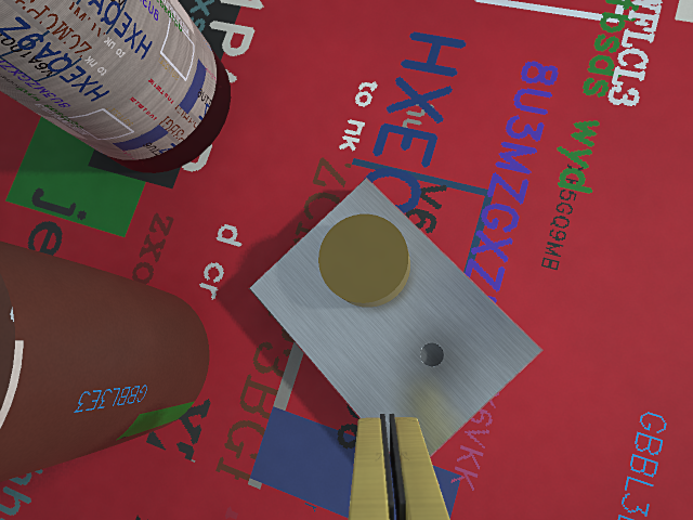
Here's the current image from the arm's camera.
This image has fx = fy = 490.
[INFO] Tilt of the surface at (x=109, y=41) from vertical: 0 degrees
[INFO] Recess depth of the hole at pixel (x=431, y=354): 0.005 m
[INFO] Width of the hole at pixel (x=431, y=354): 0.008 m
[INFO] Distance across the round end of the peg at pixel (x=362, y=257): 0.030 m
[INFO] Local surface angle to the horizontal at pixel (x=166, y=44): 90 degrees
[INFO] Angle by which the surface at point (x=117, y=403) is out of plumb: 1 degree
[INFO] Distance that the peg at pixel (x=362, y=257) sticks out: 0.014 m
